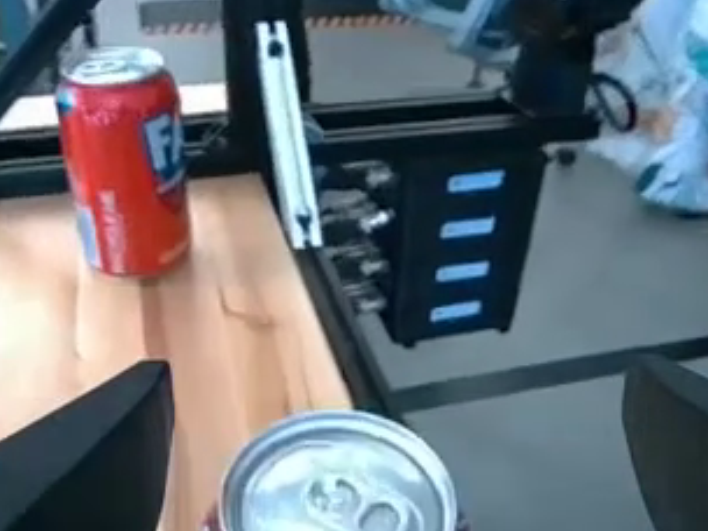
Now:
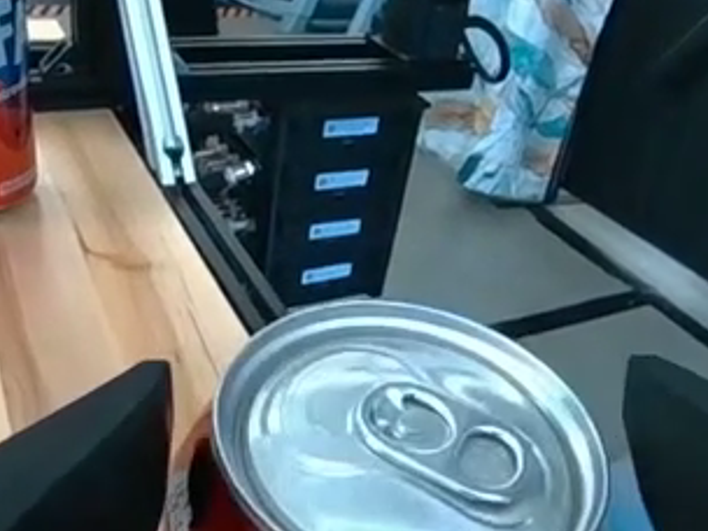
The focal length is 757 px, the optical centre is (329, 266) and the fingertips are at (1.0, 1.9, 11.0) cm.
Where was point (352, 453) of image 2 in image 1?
[299, 518]
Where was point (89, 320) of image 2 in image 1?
[221, 374]
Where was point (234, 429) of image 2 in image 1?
[232, 502]
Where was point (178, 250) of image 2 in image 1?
[298, 311]
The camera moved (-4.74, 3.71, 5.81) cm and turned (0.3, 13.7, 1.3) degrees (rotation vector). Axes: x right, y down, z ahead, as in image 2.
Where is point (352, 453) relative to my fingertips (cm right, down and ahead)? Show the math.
Match in image 1: (299, 518)
Lens distortion: small
With the camera's turn undone = (299, 518) rotated by (-0.3, -13.7, -1.3) degrees = (118, 535)
Parallax in x = 118 − 352 = -234 px
Pixels from centre = 118 − 329 = -211 px
Depth = (focal length × move right − pixels from centre × move ahead) ÷ parallax = (757 × (-4.74) − (-211) × 5.81) ÷ (-234) = (-3588.18 − (-1225.91)) ÷ (-234) = -2362.27 ÷ (-234) = 10.1 cm
Right of the camera = (x − centre x) × depth ÷ focal length = (352 − 329) × 10.1 ÷ 757 = 0.3 cm
Down from the camera = (y − centre y) × depth ÷ focal length = (453 − 266) × 10.1 ÷ 757 = 2.5 cm
From the fingertips = (right, down, depth) − fingertips = (0.3, 2.5, 10.1) − (1.0, 1.9, 11.0) = (-0.7, 0.6, -0.9) cm
Would closing now pinch that exact spot? yes
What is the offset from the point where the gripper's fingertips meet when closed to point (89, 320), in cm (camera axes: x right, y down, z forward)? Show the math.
Match in image 1: (221, 374)
Lens distortion: small
With the camera's turn undone = (221, 374) rotated by (-0.3, -13.7, -1.3) degrees = (29, 390)
Parallax in y = 390 − 320 = 70 px
Pixels from centre = 390 − 266 = 124 px
Depth = (focal length × move down − pixels from centre × move ahead) ÷ parallax = (757 × 3.71 − 124 × 5.81) ÷ 70 = (2808.47 − 720.44) ÷ 70 = 2088.03 ÷ 70 = 29.8 cm
Right of the camera = (x − centre x) × depth ÷ focal length = (89 − 329) × 29.8 ÷ 757 = -9.4 cm
Down from the camera = (y − centre y) × depth ÷ focal length = (320 − 266) × 29.8 ÷ 757 = 2.1 cm
From the fingertips = (right, down, depth) − fingertips = (-9.4, 2.1, 29.8) − (1.0, 1.9, 11.0) = (-10.4, 0.2, 18.8) cm
Would closing now pinch that exact spot? no
